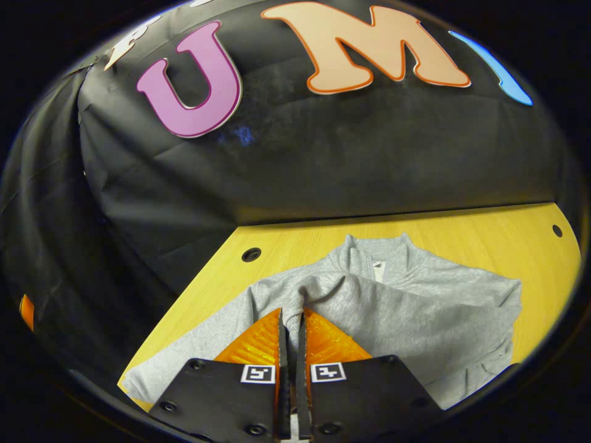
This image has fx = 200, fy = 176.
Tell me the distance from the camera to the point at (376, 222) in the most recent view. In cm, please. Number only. 45.7
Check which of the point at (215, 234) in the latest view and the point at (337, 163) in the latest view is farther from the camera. point at (215, 234) in the latest view
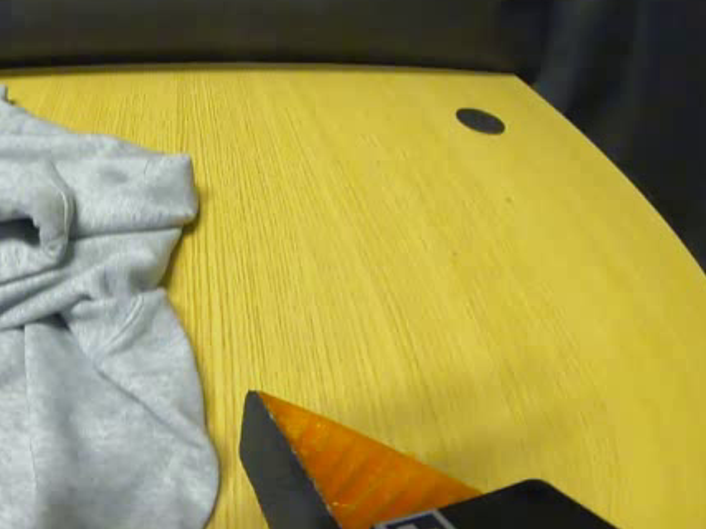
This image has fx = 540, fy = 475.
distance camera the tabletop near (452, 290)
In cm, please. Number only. 35.4
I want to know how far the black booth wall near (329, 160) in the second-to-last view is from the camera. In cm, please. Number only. 38.9
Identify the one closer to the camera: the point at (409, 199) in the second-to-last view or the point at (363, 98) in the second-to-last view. point at (363, 98) in the second-to-last view
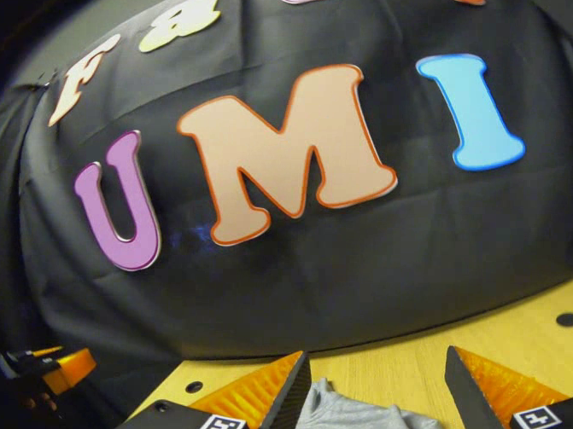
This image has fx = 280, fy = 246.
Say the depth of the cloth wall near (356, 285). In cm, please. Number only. 47.2
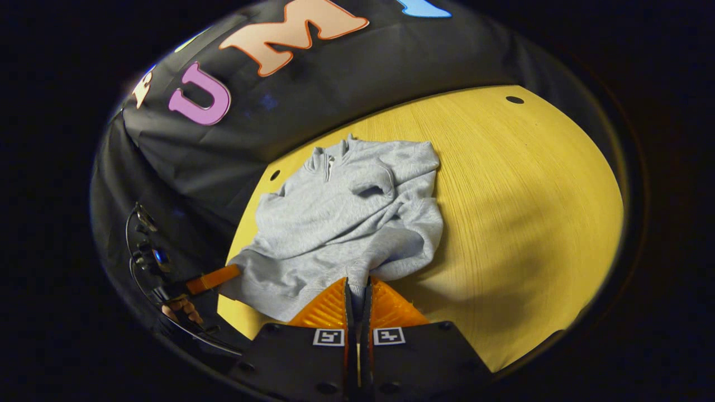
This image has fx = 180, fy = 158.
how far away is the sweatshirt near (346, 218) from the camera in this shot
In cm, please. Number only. 26.4
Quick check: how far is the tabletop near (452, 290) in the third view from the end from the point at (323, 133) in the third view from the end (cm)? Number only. 21.9
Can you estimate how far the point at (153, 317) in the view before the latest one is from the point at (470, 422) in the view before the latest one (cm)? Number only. 70.0
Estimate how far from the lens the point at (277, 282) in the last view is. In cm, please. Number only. 24.9
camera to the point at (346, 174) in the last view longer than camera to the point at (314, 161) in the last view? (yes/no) no
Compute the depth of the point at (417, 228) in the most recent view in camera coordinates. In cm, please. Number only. 18.7
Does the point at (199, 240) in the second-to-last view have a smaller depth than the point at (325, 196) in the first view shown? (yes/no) no
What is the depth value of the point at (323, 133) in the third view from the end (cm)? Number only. 47.9
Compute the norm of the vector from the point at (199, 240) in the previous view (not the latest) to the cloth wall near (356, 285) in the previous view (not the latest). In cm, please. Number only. 32.2
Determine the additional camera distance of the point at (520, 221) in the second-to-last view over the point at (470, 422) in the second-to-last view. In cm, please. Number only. 31.8
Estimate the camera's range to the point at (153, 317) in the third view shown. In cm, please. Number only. 58.9
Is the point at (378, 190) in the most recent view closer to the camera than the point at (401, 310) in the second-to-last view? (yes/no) yes
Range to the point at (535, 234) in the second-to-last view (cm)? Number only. 36.5
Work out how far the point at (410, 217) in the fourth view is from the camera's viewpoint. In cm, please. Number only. 23.0
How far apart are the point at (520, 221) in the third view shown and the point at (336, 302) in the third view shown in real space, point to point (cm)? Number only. 40.3
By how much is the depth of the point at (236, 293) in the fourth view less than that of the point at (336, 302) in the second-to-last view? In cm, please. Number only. 27.9
